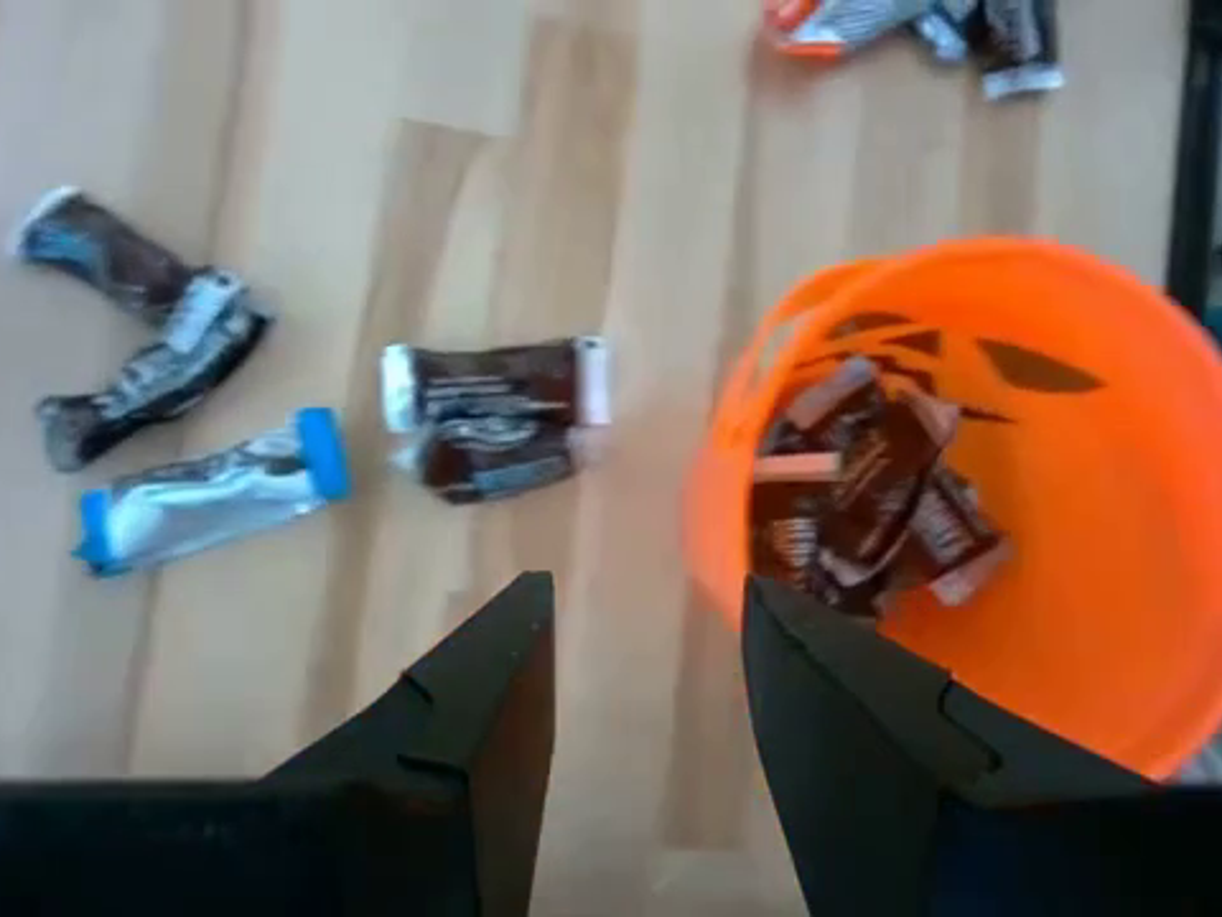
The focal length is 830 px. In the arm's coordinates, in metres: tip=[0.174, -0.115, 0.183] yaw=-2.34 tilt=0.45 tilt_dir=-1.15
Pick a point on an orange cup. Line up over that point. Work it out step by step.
Orange cup: at (1116, 632)
Going straight down, the gripper lands at: (515, 554)
Offset right in the picture ≈ 0.166 m
Offset up in the picture ≈ -0.020 m
Picture right, in the arm's axes = (cos(yaw), sin(yaw)) = (cos(-2.34), sin(-2.34)) = (-0.696, -0.718)
Picture up, in the arm's axes = (-sin(yaw), cos(yaw)) = (0.718, -0.696)
Move = offset right × picture right + offset up × picture up = 0.166 × (-0.696, -0.718) + (-0.020) × (0.718, -0.696) = (-0.130, -0.105) m
Goal = tip + move = (0.174, -0.115) + (-0.130, -0.105) = (0.044, -0.220) m
Distance to move = √((-0.130)² + (-0.105)²) = 0.167 m
Lined up already (within 0.02 m)? 0.167 ≥ 0.02, so no
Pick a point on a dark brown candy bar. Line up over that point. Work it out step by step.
Dark brown candy bar: at (546, 380)
Going straight down, the gripper lands at: (515, 554)
Offset right in the picture ≈ 0.009 m
Offset up in the picture ≈ 0.062 m
Picture right, in the arm's axes = (cos(yaw), sin(yaw)) = (cos(-2.34), sin(-2.34)) = (-0.696, -0.718)
Picture up, in the arm's axes = (-sin(yaw), cos(yaw)) = (0.718, -0.696)
Move = offset right × picture right + offset up × picture up = 0.009 × (-0.696, -0.718) + 0.062 × (0.718, -0.696) = (0.038, -0.050) m
Goal = tip + move = (0.174, -0.115) + (0.038, -0.050) = (0.212, -0.165) m
Distance to move = √(0.038² + (-0.050)²) = 0.063 m
Lined up already (within 0.02 m)? 0.063 ≥ 0.02, so no
